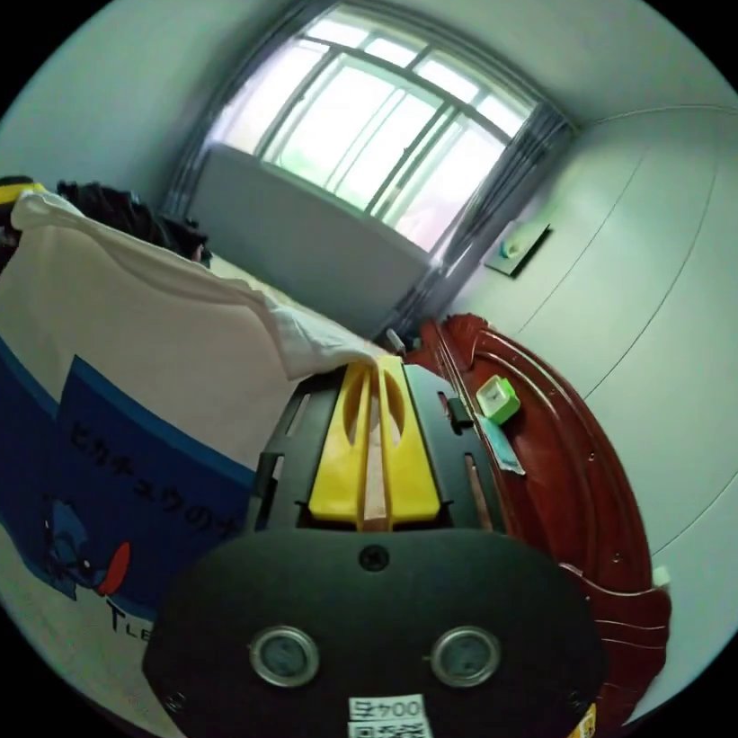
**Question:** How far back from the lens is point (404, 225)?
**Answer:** 2.00 m

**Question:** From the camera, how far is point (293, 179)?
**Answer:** 1.72 m

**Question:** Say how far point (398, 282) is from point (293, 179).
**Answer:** 1.30 m

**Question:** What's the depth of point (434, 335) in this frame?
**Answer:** 1.63 m

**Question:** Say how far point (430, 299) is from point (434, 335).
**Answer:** 0.65 m

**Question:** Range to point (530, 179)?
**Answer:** 1.58 m

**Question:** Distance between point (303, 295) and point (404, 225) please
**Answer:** 1.10 m

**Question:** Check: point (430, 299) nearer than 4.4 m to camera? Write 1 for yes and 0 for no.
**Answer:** 1

